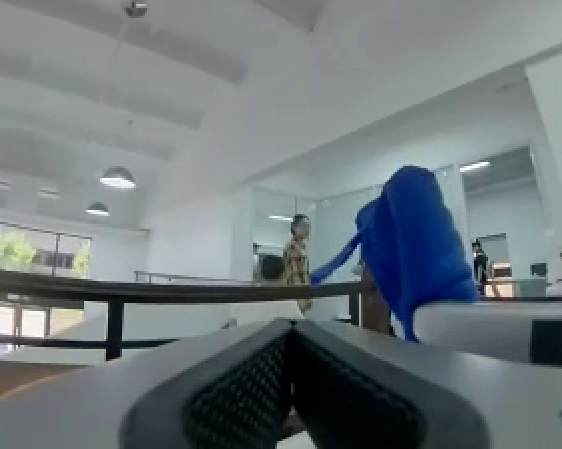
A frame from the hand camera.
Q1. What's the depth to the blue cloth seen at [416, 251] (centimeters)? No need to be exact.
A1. 15 cm

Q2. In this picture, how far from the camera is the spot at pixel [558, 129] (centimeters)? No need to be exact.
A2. 118 cm

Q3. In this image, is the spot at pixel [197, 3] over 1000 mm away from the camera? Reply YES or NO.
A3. YES

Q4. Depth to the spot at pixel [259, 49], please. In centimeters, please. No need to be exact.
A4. 328 cm

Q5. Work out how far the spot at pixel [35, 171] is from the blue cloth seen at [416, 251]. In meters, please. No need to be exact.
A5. 7.15 m

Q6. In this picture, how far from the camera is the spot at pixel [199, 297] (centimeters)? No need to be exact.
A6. 126 cm

